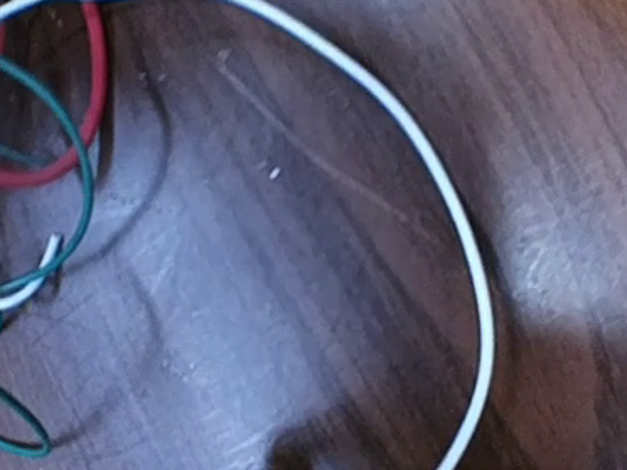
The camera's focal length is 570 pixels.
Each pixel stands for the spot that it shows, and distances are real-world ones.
- Tell me how far it is between the spot at (203, 332) and the spot at (295, 384). Roughly is fine.
- Approx. 0.02 m.
- Could you estimate how far the spot at (135, 71) is from the camera? Roughly is fine.
- Approx. 0.11 m.
- How far off is the spot at (439, 366) from whoever took this picture? Roughly is fine.
- Approx. 0.10 m.
- distance from camera to the spot at (455, 26)? Roughly is fine.
- Approx. 0.10 m.
- Can you tell how far the spot at (295, 384) is from the camera? Roughly is fine.
- Approx. 0.10 m.
- Find the depth of the spot at (287, 128). Roughly is fine.
- Approx. 0.10 m.
- The spot at (425, 396) — depth? Roughly is fine.
- Approx. 0.10 m.
- More than 0.05 m between the camera and the spot at (203, 332)? (Y/N)
- Y.
